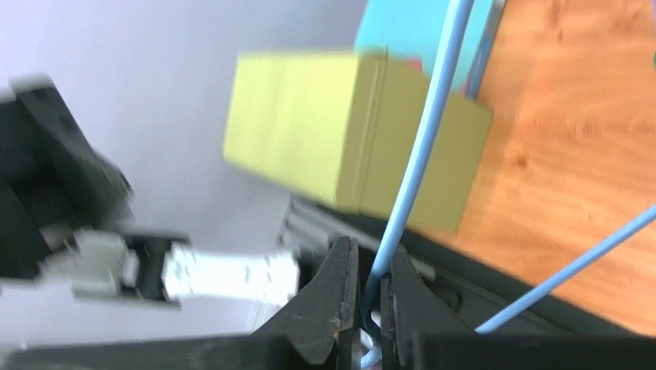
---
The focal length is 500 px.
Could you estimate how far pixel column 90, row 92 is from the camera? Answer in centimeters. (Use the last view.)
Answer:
It's about 68.4 centimeters away.
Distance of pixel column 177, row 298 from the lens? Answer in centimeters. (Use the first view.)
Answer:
Depth: 63.0 centimeters.
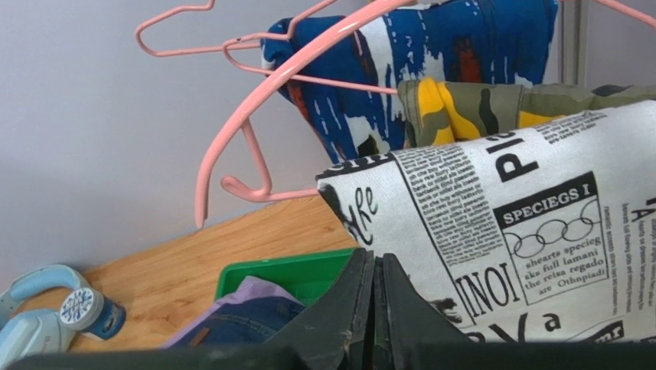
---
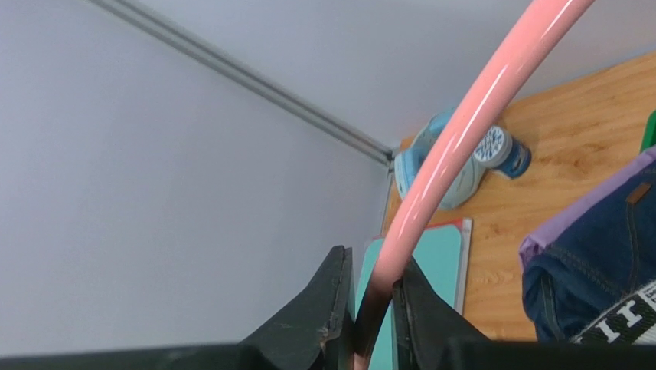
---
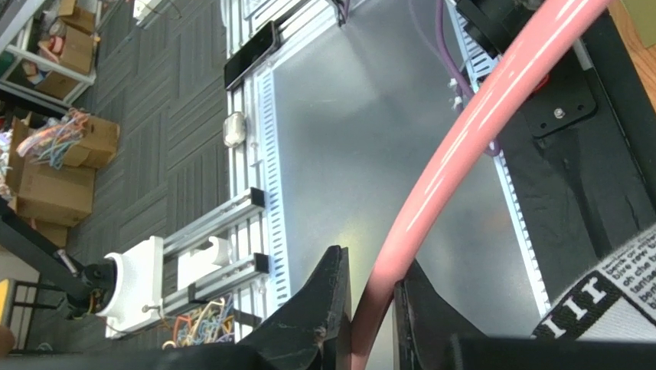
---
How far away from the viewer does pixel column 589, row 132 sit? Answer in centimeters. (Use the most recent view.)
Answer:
Pixel column 589, row 132 sits about 47.2 centimeters away.
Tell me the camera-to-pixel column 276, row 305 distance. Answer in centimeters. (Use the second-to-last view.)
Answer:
That's 94.0 centimeters.
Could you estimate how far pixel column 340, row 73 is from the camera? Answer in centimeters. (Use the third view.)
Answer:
Pixel column 340, row 73 sits about 90.9 centimeters away.
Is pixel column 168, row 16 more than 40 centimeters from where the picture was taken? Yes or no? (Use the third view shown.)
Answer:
Yes.
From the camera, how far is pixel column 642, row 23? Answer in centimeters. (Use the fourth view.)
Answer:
Its depth is about 42.9 centimeters.
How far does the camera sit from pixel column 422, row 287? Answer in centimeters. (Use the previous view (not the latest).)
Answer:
Estimated at 10.6 centimeters.
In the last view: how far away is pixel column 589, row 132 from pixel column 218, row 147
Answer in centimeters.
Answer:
Approximately 225.6 centimeters.
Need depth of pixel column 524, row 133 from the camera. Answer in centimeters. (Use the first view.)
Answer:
52.4 centimeters.
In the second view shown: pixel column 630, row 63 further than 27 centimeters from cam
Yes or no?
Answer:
Yes.
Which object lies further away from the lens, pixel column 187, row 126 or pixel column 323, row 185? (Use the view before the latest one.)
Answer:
My answer is pixel column 323, row 185.
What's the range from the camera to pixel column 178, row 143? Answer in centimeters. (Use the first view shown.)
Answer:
The camera is 75.6 centimeters from pixel column 178, row 143.
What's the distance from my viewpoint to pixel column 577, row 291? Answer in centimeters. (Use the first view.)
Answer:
43.5 centimeters or so.
